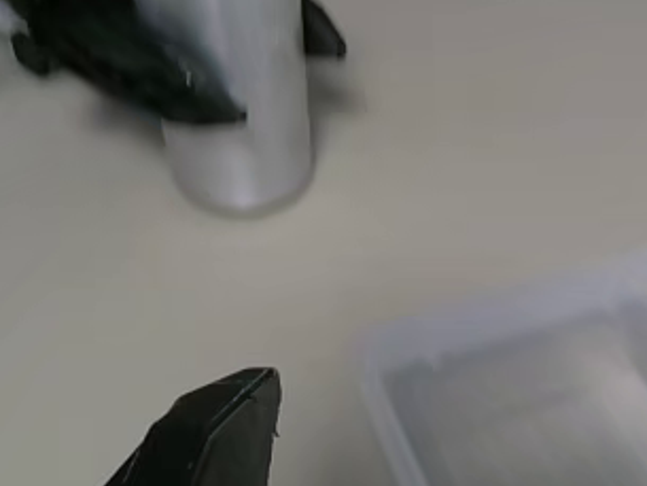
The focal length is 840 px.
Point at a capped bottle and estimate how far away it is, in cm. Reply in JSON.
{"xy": [223, 22], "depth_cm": 27.0}
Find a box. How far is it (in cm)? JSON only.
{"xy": [586, 478], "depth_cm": 23.8}
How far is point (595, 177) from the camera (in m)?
0.330
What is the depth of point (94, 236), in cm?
29.9
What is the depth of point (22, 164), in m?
0.327
